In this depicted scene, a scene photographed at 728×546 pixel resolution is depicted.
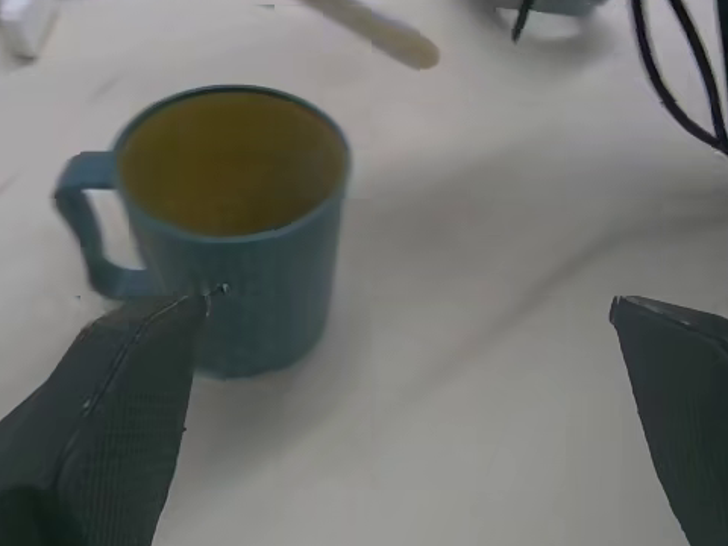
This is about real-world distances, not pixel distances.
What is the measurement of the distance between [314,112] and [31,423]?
0.17 meters

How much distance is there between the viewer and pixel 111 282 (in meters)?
0.25

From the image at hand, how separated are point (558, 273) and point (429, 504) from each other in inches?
5.29

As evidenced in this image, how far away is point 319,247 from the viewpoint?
0.20m

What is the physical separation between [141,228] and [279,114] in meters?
0.07

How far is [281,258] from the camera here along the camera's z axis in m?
0.19

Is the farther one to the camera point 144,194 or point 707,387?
point 144,194

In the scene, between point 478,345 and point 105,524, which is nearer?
point 105,524

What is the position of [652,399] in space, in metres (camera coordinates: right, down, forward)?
(0.044, 0.019, 0.089)

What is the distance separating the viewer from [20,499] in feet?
0.18

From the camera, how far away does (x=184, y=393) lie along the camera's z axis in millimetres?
91

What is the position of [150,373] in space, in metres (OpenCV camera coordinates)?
(-0.027, 0.013, 0.077)

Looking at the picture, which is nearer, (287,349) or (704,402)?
(704,402)

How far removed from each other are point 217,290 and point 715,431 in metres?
0.16

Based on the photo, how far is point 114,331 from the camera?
0.07m

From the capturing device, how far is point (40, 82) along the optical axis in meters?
0.37

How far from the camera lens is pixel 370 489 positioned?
224 millimetres

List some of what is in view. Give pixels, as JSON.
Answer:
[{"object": "mug", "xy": [229, 219]}, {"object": "handle", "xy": [349, 15]}]
